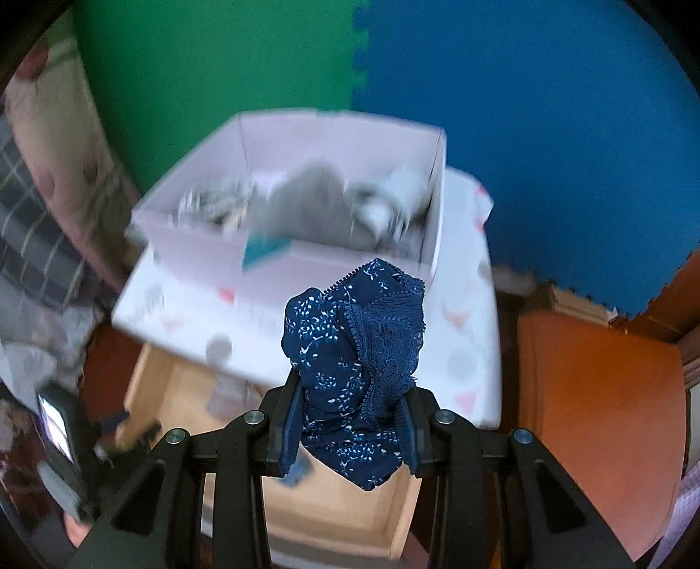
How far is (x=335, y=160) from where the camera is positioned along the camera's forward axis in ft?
1.11

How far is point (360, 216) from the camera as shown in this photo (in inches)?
8.28

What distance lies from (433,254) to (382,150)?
20.7 cm

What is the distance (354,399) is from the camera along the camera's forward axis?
0.09 meters

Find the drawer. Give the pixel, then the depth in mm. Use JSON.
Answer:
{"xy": [333, 504], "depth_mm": 278}

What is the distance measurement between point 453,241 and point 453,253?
2.0cm

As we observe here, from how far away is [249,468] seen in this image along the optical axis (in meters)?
0.05

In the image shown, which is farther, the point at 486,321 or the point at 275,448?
the point at 486,321

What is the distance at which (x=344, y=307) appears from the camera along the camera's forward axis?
90 mm

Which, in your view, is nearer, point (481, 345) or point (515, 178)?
point (481, 345)

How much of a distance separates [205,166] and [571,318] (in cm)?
48.4

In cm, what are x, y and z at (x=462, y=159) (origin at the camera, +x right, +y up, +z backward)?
(19.5, 23.5, -38.9)

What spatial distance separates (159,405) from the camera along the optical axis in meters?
0.33

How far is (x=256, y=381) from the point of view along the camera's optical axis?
236mm

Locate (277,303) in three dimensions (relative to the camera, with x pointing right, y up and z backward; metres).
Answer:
(-0.069, -0.007, -0.259)

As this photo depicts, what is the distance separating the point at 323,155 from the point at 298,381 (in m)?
0.33

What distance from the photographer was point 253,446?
0.06m

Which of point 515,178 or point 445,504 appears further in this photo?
point 515,178
